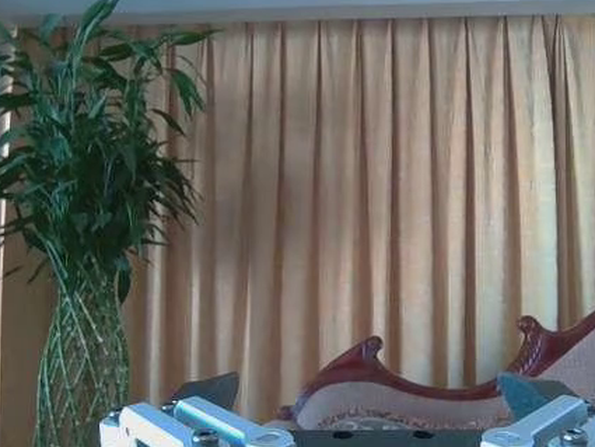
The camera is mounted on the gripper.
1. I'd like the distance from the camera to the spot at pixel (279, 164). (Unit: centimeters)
around 265.7 cm
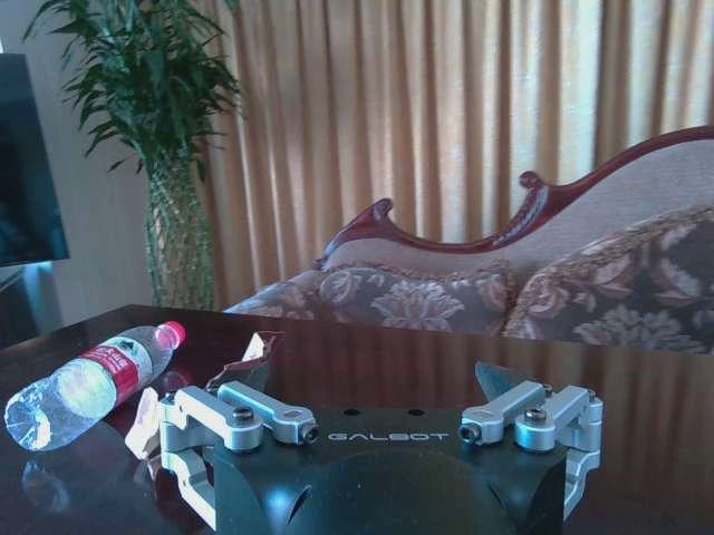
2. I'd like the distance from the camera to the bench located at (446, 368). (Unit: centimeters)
around 46.9 cm
